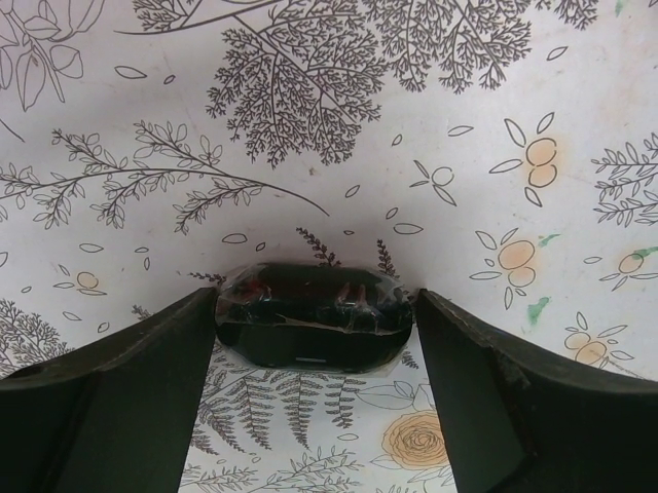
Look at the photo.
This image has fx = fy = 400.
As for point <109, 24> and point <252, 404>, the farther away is point <252, 404>.
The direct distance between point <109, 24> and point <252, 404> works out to 14.8 cm.
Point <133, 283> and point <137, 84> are 7.0 cm apart.
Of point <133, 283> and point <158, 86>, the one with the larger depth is point <133, 283>.
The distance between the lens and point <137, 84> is 11.8 cm.
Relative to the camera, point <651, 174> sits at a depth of 13.0 cm.
